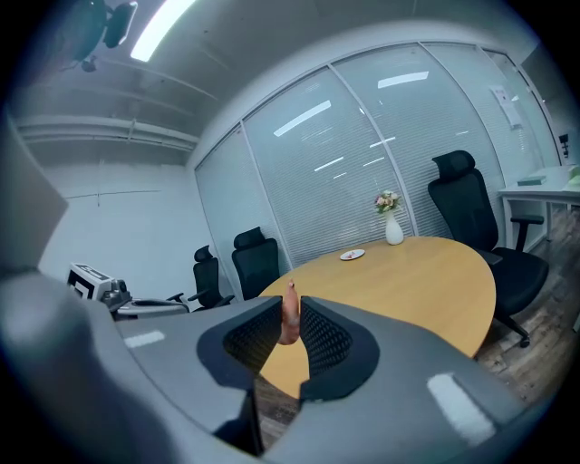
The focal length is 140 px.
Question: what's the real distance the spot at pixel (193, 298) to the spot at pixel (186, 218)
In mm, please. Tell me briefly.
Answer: About 1123 mm apart.

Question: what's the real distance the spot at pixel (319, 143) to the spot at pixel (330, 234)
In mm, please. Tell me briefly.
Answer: About 742 mm apart.

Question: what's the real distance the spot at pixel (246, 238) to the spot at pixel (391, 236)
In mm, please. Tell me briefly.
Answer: About 1165 mm apart.

